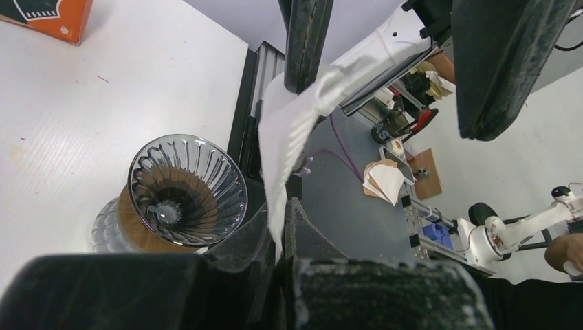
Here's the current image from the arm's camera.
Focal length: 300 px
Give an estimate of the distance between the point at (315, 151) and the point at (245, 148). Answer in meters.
0.200 meters

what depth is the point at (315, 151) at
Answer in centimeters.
69.5 centimeters

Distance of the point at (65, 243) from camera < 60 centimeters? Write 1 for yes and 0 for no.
1

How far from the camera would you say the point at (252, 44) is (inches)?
29.6 inches

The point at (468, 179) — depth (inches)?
89.2 inches

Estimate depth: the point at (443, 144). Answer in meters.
2.546 meters

